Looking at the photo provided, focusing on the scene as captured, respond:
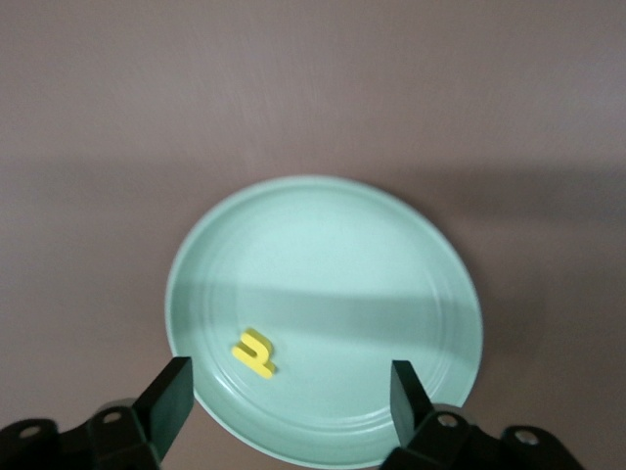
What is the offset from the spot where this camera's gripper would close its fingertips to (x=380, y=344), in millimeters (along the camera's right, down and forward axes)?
(53, 8, 90)

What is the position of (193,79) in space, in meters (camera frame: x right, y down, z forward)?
(-0.078, -0.101, 0.238)

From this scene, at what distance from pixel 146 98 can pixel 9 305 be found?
212 mm

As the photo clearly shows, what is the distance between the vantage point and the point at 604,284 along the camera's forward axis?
0.738 ft

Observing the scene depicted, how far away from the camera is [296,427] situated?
0.28 meters

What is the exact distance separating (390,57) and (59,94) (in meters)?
0.22

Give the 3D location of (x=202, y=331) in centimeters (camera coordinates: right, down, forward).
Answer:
(-8.1, 6.6, 27.0)

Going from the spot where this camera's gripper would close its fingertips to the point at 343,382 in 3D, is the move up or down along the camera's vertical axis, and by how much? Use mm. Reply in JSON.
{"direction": "down", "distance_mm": 39}

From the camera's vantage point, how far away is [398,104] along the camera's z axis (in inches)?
8.71

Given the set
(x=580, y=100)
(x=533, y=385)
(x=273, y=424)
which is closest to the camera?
(x=580, y=100)

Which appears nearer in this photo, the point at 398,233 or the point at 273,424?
the point at 398,233

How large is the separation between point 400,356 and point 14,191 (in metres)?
0.31

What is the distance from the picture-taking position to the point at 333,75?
0.22 metres

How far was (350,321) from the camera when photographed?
25.5cm

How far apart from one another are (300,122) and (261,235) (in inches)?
3.00

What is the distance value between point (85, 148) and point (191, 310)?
13.5 centimetres

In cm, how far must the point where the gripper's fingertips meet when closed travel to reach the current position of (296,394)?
12.3

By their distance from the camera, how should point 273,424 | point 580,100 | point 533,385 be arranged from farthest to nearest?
1. point 273,424
2. point 533,385
3. point 580,100

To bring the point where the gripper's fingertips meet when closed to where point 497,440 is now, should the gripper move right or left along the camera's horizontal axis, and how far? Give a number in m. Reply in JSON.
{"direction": "right", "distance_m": 0.062}

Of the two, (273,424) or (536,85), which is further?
(273,424)

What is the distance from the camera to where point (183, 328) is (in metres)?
0.26

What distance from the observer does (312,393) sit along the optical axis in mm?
274

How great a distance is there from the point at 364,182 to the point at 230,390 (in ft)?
0.59

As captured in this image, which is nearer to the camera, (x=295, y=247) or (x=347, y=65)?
(x=347, y=65)

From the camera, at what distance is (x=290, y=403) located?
0.28 m

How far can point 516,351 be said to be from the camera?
24.4 cm

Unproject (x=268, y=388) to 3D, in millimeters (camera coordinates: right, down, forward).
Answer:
(-35, 110, 279)
